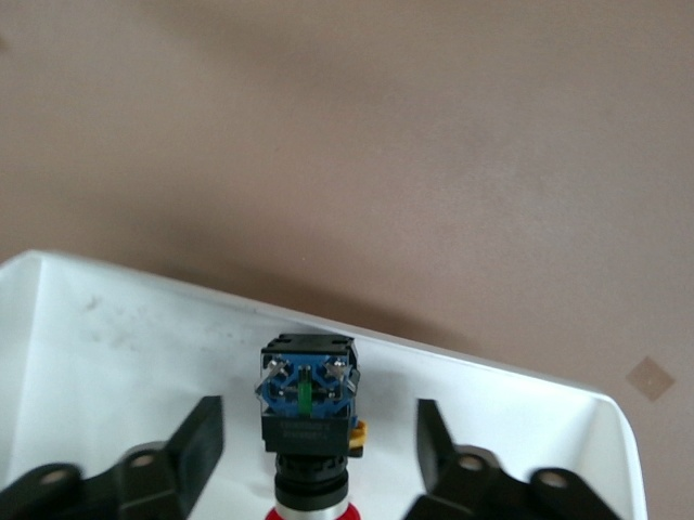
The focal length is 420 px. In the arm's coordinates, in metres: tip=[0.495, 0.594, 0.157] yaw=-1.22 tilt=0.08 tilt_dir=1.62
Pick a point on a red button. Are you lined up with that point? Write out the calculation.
Red button: at (309, 412)
Going straight down, the gripper lands at: (322, 414)
Gap right in the picture ≈ -0.005 m
Gap up in the picture ≈ 0.002 m
Picture right, in the arm's axes = (cos(yaw), sin(yaw)) = (cos(-1.22), sin(-1.22)) = (0.344, -0.939)
Picture up, in the arm's axes = (-sin(yaw), cos(yaw)) = (0.939, 0.344)
Move = gap right * picture right + gap up * picture up = -0.005 * (0.344, -0.939) + 0.002 * (0.939, 0.344) = (0.000, 0.005) m
New position = tip + move = (0.495, 0.594) + (0.000, 0.005) = (0.495, 0.599) m
Distance to move = sqrt(0.000^2 + 0.005^2) = 0.005 m
Lined up (within 0.02 m)? 0.005 < 0.02, so yes
